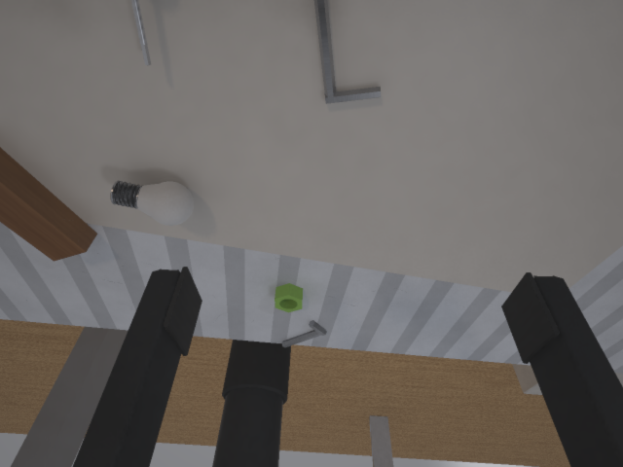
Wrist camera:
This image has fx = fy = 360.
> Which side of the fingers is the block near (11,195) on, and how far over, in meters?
left 0.215 m
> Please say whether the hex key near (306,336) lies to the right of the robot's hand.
no
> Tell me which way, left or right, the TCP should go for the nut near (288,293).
left
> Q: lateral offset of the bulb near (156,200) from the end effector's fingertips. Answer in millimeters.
left 116 mm
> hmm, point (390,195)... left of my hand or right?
right
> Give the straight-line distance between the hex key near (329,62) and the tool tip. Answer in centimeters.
13.1 cm
